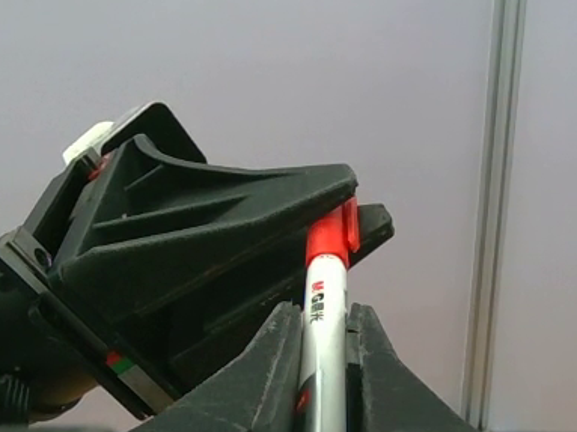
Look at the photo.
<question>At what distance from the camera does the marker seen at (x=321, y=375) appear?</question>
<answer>11.2 cm</answer>
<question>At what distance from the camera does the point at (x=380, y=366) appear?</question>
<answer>10.3 cm</answer>
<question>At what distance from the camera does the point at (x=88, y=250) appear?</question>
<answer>18.1 cm</answer>
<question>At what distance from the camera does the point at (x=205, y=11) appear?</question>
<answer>68.8 cm</answer>
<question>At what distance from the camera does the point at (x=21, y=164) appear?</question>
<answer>64.8 cm</answer>
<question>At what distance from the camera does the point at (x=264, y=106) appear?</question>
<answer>73.0 cm</answer>
